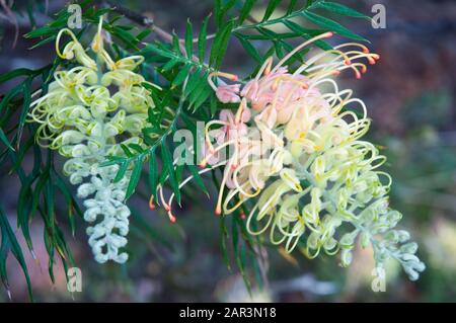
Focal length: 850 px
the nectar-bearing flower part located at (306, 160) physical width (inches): 3.6
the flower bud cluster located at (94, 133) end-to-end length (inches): 4.9
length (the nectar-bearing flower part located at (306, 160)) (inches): 5.2
